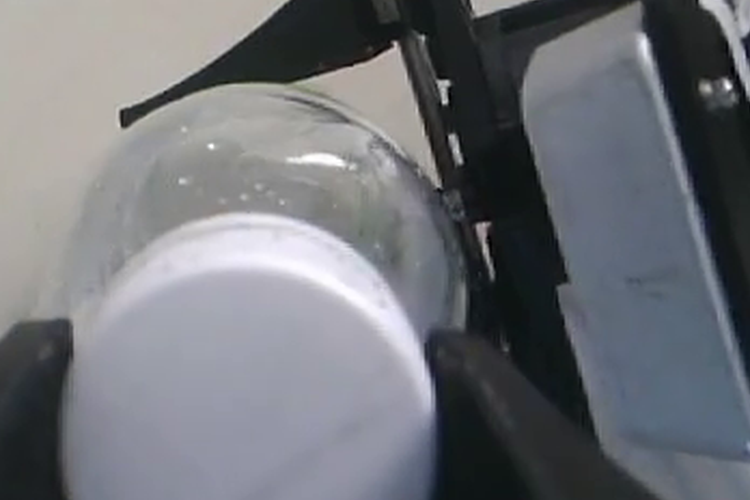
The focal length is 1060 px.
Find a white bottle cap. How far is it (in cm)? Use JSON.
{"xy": [253, 408], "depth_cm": 9.9}
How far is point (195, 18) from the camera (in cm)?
36.3
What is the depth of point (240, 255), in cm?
10.3
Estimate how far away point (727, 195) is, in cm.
15.5
